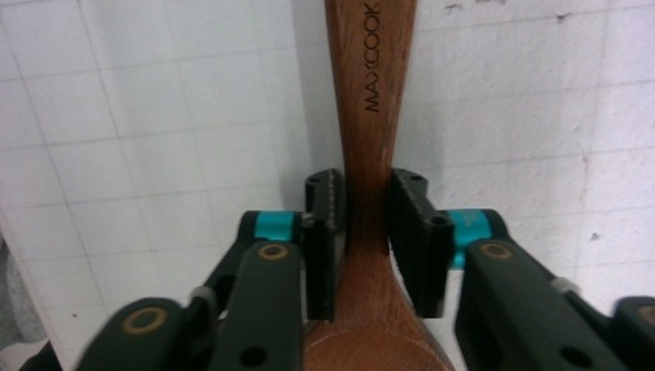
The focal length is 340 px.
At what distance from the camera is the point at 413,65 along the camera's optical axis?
9.5 cm

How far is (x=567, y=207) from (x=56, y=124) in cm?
16.3

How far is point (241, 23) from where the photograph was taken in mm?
93

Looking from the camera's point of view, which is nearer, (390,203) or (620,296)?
(390,203)

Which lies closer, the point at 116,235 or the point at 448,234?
the point at 448,234

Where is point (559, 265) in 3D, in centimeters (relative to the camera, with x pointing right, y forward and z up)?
(7.8, 11.2, -2.7)

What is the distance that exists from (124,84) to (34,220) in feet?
0.194

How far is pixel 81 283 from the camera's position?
120 mm

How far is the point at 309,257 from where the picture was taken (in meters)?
0.069

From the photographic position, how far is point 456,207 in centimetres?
10.7

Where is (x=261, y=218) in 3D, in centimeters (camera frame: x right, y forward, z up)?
(-1.5, 7.6, -0.8)

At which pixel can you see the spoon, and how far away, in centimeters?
[371, 93], 7.8 centimeters

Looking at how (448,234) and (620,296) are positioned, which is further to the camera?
(620,296)

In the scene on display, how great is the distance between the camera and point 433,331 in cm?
11.2

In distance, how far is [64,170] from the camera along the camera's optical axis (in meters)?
0.108

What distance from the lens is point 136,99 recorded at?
10.0 cm

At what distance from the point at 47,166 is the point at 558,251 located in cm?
16.9

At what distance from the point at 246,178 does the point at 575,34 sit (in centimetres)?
10.3
